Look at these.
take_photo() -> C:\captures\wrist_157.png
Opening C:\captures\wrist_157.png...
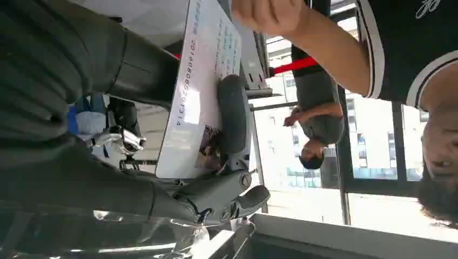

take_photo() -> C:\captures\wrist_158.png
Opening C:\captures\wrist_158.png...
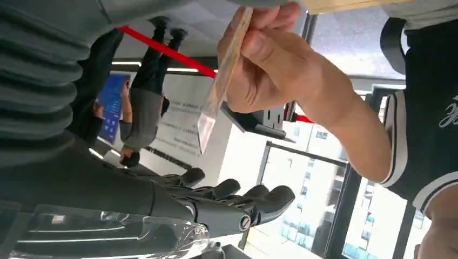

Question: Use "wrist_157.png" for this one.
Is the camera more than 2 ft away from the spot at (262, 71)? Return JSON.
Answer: {"result": true}

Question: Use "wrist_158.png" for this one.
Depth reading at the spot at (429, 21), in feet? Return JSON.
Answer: {"result_ft": 2.0}

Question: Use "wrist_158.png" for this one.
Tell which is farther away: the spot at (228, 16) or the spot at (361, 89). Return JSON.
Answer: {"result": "spot at (361, 89)"}

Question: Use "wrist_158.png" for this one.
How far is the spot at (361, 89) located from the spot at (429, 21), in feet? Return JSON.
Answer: {"result_ft": 8.4}

